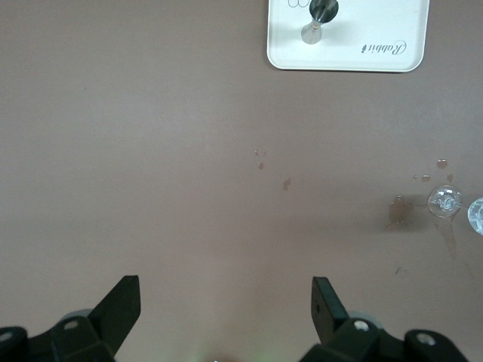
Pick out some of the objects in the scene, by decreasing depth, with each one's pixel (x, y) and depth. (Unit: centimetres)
clear glass: [445, 200]; 61.4 cm
white tray: [364, 35]; 57.7 cm

